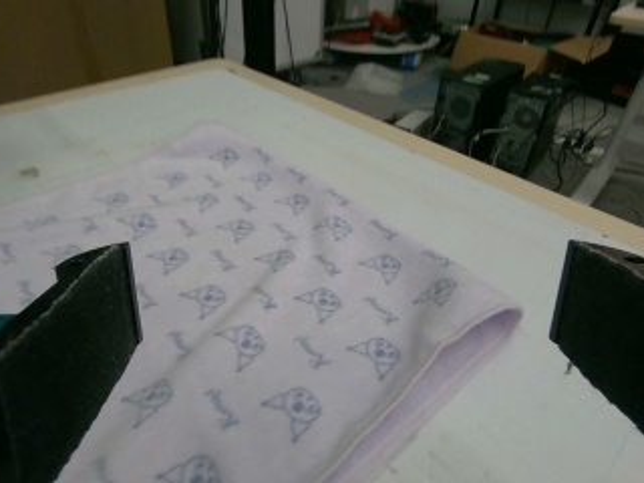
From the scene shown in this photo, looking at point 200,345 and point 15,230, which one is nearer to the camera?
point 200,345

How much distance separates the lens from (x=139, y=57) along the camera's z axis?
5.848 ft

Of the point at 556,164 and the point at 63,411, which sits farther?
the point at 556,164

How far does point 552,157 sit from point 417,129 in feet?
2.08

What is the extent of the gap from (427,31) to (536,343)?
3.04 m

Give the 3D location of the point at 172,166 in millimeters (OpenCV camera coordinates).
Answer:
(-154, -77, 440)

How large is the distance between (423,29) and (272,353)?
309.0 cm

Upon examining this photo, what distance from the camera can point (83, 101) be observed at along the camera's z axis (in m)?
0.58

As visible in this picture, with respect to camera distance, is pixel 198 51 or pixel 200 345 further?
pixel 198 51

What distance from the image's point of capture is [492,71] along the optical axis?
5.650 ft

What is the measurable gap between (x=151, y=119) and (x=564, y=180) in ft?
5.47

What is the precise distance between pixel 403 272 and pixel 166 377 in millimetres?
177

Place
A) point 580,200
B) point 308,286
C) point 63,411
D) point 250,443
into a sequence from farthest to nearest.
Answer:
point 580,200 > point 308,286 > point 250,443 > point 63,411

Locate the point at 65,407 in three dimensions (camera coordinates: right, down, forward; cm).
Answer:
(-4.0, 2.6, 6.5)

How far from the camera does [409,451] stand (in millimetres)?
223

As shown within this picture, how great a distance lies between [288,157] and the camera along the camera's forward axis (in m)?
0.47

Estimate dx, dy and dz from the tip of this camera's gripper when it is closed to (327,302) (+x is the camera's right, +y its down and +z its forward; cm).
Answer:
(0.1, 3.5, 18.7)

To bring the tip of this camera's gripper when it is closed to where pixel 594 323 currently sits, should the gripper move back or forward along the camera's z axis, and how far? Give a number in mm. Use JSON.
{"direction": "back", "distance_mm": 29}

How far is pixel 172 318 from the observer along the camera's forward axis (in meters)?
0.28

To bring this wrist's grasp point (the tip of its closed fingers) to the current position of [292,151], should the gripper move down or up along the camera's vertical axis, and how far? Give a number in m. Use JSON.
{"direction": "up", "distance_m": 0.105}

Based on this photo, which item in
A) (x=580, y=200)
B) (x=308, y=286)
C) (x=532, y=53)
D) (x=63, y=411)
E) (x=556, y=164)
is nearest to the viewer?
(x=63, y=411)

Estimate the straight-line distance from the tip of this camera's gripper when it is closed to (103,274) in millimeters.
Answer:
55

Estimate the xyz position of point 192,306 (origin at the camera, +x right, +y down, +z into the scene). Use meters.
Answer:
(-0.087, 0.044, 0.289)

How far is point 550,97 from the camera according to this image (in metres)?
1.58

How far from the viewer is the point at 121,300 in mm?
84

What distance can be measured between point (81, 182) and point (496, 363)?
38.9 cm

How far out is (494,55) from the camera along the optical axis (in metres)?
2.33
